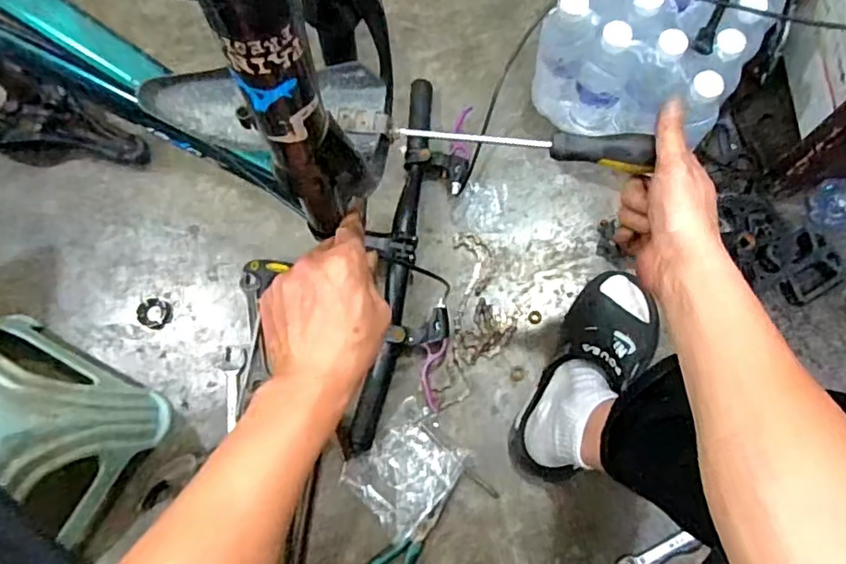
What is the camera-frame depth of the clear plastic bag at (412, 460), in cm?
73.1
